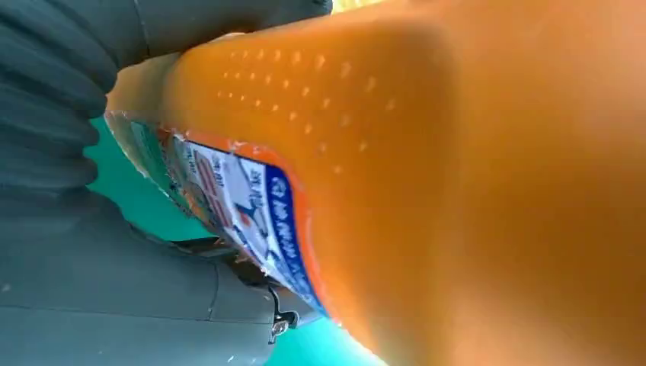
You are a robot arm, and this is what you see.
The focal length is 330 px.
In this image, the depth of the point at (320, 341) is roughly thirty-nine centimetres.
